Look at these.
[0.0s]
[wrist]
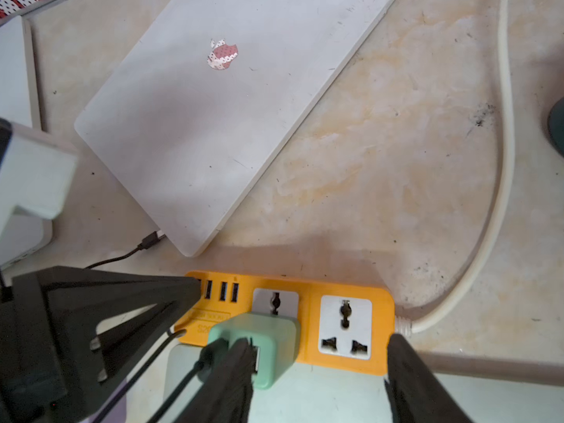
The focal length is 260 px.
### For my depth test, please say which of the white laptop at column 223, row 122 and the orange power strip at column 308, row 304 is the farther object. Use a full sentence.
Ranking the white laptop at column 223, row 122 and the orange power strip at column 308, row 304 by depth, the farther comes out as the white laptop.

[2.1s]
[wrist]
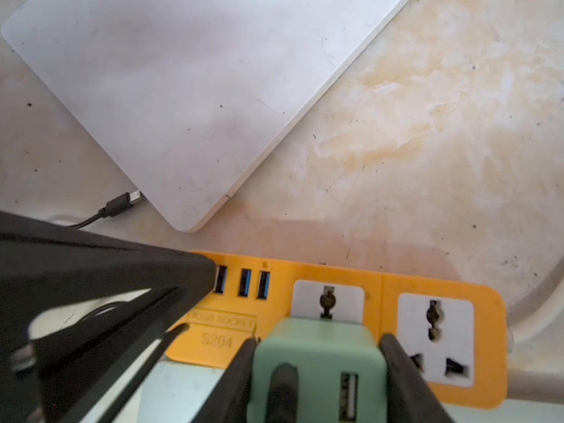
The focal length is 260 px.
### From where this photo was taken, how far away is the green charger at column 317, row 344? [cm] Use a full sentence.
Seen from the camera, the green charger at column 317, row 344 lies at a depth of 7.8 centimetres.

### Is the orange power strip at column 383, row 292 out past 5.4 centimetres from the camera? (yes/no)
Yes.

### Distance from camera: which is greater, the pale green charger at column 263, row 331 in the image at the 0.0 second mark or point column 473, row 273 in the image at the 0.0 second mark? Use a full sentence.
Of the pale green charger at column 263, row 331 in the image at the 0.0 second mark and point column 473, row 273 in the image at the 0.0 second mark, the more distant from the viewpoint is point column 473, row 273 in the image at the 0.0 second mark.

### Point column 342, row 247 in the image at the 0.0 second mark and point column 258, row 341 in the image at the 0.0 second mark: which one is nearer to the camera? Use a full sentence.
When point column 342, row 247 in the image at the 0.0 second mark and point column 258, row 341 in the image at the 0.0 second mark are compared by distance to the camera, the closer is point column 258, row 341 in the image at the 0.0 second mark.

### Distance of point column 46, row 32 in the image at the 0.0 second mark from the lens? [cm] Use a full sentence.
Seen from the camera, point column 46, row 32 in the image at the 0.0 second mark lies at a depth of 39.2 centimetres.

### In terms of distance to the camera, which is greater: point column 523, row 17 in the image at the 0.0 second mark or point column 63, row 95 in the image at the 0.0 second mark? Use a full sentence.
Of point column 523, row 17 in the image at the 0.0 second mark and point column 63, row 95 in the image at the 0.0 second mark, the one with the larger depth is point column 63, row 95 in the image at the 0.0 second mark.

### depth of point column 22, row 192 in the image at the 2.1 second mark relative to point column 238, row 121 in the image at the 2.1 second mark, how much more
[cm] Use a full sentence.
Relative to the camera, point column 22, row 192 in the image at the 2.1 second mark is deeper than point column 238, row 121 in the image at the 2.1 second mark by 3.6 centimetres.

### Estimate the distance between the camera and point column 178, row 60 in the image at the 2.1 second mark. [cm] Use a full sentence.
Seen from the camera, point column 178, row 60 in the image at the 2.1 second mark lies at a depth of 18.6 centimetres.

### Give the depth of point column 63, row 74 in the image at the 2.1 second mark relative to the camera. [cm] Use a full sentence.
The picture puts point column 63, row 74 in the image at the 2.1 second mark at a depth of 20.2 centimetres.

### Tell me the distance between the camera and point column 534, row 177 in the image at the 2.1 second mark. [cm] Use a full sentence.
The depth of point column 534, row 177 in the image at the 2.1 second mark is 14.1 centimetres.

